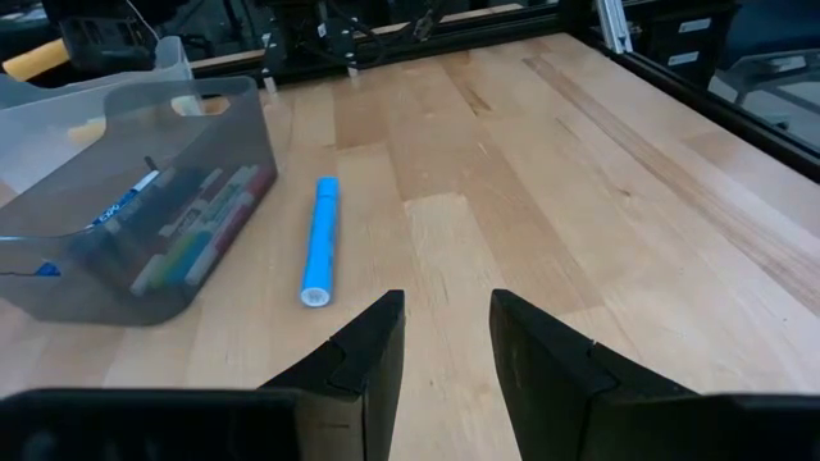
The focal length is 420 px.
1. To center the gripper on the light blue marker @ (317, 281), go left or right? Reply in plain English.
For the light blue marker, it's left.
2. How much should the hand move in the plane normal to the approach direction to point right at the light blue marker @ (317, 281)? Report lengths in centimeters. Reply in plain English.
It's 6.8cm to the left and 5.4cm down in the gripper's frame.
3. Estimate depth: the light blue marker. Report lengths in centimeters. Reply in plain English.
Maybe 24.5cm.
